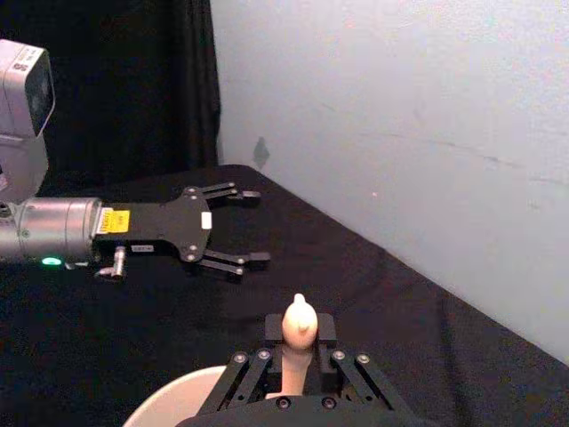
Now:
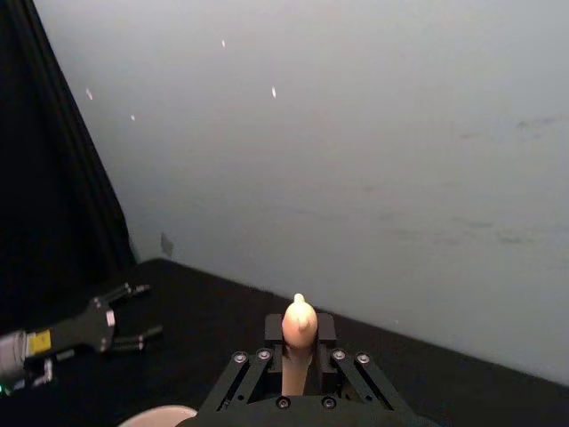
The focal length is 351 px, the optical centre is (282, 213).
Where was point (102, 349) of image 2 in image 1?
[190, 258]
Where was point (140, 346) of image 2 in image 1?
[238, 270]
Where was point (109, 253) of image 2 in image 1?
[195, 144]
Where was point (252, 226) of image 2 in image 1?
[394, 160]
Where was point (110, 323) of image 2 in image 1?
[205, 227]
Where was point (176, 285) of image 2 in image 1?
[264, 202]
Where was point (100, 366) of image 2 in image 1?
[168, 266]
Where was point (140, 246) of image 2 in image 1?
[226, 147]
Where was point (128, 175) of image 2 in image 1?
[241, 60]
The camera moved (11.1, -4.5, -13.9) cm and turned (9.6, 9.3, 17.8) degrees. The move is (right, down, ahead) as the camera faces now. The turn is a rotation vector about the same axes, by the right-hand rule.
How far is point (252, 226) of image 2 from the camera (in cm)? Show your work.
Match in image 1: (394, 160)
Lens distortion: small
Corrected for the turn = (394, 160) rotated by (-9.6, -9.3, -17.8) degrees = (322, 198)
Parallax in x = 322 − 252 = 70 px
Pixels from centre = 322 − 282 = 40 px
Depth = (focal length × move right − pixels from centre × move ahead) ÷ parallax = (351 × 11.1 − 40 × (-13.9)) ÷ 70 = (3896.1 − (-556)) ÷ 70 = 4452.1 ÷ 70 = 63.6 cm
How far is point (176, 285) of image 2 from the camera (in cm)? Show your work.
Match in image 1: (264, 202)
Lens distortion: small
Corrected for the turn = (264, 202) rotated by (-9.6, -9.3, -17.8) degrees = (213, 276)
Parallax in x = 213 − 176 = 37 px
Pixels from centre = 213 − 282 = -69 px
Depth = (focal length × move right − pixels from centre × move ahead) ÷ parallax = (351 × 11.1 − (-69) × (-13.9)) ÷ 37 = (3896.1 − 959.1) ÷ 37 = 2937 ÷ 37 = 79.4 cm
